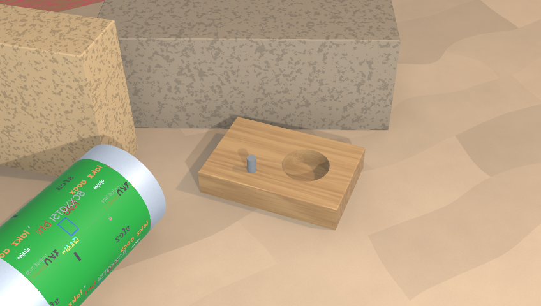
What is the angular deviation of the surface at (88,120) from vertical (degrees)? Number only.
0

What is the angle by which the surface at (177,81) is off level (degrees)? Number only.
90

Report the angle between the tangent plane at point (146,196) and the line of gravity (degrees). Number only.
25

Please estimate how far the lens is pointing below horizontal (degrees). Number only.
41

